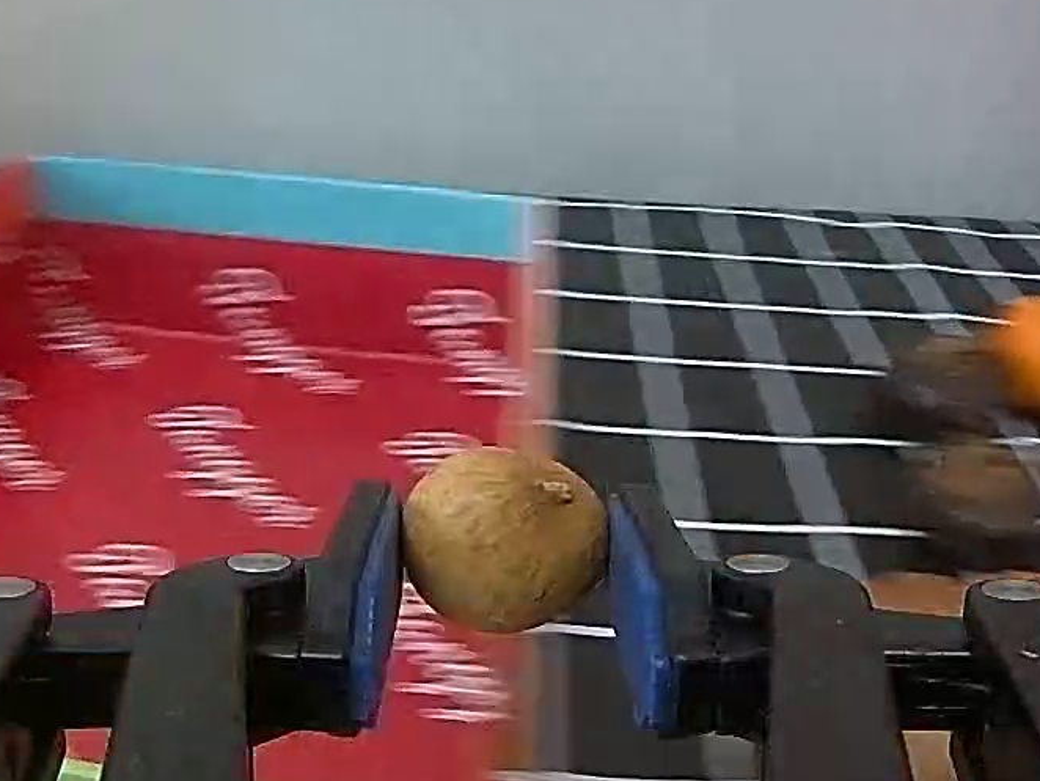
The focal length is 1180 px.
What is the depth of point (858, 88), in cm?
54.0
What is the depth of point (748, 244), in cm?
48.6
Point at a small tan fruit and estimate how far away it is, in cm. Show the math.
Pixel: (503, 533)
Edge pixels: (505, 448), (505, 632)
Apparent size = 632 - 448 = 184 px
True size ≈ 2.1 cm
Distance = focal length * true size / apparent size = 1180 * 2.1 / 184 = 13.5 cm
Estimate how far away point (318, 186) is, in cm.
35.3
